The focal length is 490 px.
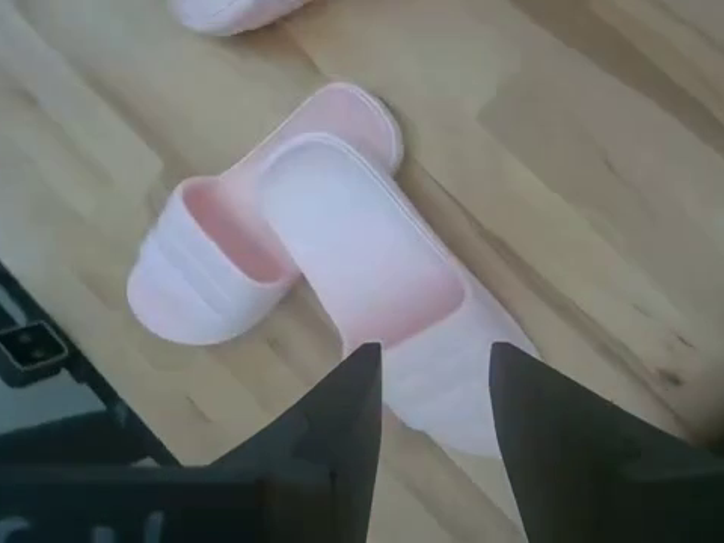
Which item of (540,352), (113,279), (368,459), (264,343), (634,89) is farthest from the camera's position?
(113,279)

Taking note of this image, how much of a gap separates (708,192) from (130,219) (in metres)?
0.427

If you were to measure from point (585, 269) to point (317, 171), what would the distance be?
0.589 ft

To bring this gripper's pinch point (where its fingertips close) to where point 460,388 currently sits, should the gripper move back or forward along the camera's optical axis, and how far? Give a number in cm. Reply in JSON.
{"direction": "forward", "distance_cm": 19.0}

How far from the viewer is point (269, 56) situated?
1.187 ft

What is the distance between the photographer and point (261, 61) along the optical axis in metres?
0.364

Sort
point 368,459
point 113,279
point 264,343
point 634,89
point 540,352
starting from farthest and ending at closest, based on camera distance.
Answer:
point 113,279
point 264,343
point 540,352
point 634,89
point 368,459

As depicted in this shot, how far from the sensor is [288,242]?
31.0 cm

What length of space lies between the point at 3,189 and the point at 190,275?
259 millimetres

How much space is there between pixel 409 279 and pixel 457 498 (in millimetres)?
175

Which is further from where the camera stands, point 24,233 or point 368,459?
point 24,233

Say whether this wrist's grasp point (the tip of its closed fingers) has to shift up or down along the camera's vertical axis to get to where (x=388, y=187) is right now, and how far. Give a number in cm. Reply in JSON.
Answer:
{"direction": "up", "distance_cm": 6.9}

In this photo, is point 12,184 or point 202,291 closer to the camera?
point 202,291

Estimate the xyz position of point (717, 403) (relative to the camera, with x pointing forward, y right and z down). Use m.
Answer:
(0.288, 0.221, 0.082)

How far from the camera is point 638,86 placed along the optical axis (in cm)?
28.2

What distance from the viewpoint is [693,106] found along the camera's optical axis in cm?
27.3

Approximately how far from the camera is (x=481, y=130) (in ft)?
1.039

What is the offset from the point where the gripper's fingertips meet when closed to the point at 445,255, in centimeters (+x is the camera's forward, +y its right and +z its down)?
(19.3, 3.4, -2.9)

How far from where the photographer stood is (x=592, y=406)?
0.237 feet

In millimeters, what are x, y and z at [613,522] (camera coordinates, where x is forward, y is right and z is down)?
(59, 32, 31)

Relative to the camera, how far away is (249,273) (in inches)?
13.57

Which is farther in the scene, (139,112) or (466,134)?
(139,112)

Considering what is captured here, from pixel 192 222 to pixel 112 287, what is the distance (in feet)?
0.530

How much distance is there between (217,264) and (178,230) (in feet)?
0.123

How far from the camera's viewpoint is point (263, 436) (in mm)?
66

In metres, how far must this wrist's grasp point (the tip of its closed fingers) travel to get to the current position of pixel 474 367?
0.194

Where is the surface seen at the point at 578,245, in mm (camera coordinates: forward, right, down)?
(305, 139, -17)
